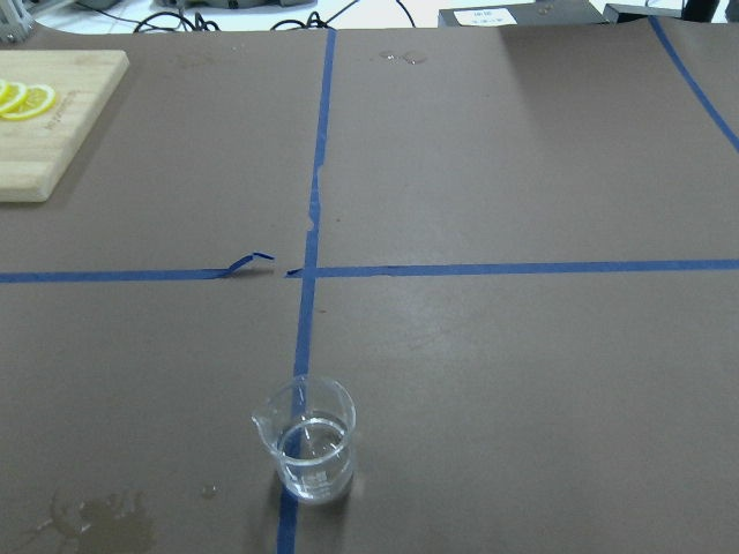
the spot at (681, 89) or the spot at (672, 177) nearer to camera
the spot at (672, 177)

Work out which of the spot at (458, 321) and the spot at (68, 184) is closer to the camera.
the spot at (458, 321)

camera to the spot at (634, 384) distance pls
345 millimetres

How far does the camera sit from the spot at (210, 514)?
294 millimetres

